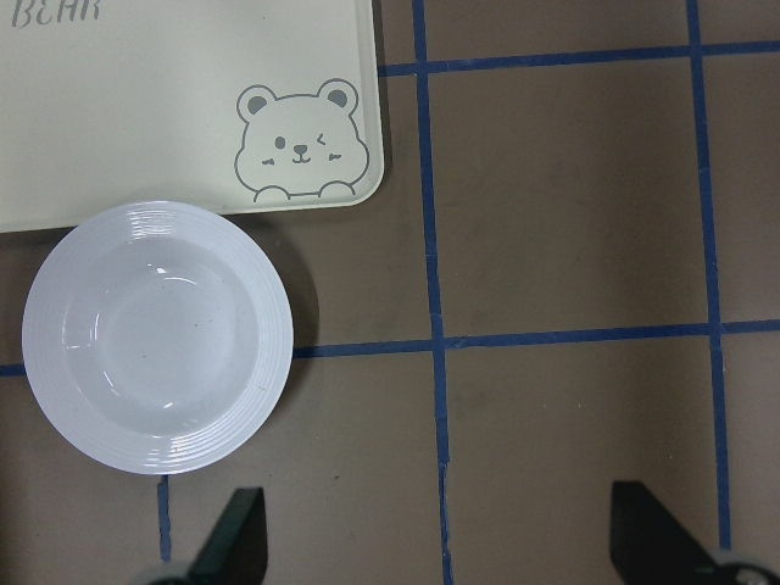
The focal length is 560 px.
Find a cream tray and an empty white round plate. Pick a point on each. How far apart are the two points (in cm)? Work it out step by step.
Cream tray: at (148, 110), depth ≈ 49.0 cm
Empty white round plate: at (156, 335), depth ≈ 48.5 cm
Gap in the image plane ≈ 19.6 cm
Depth gap = 49.0 − 48.5 = 0.5 cm
Straight-line distance = √(gap in the image plane² + depth gap²) = √(19.6² + 0.5²) = 19.6 cm
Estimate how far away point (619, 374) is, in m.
0.486
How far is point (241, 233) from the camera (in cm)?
45.8
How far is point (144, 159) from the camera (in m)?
0.490
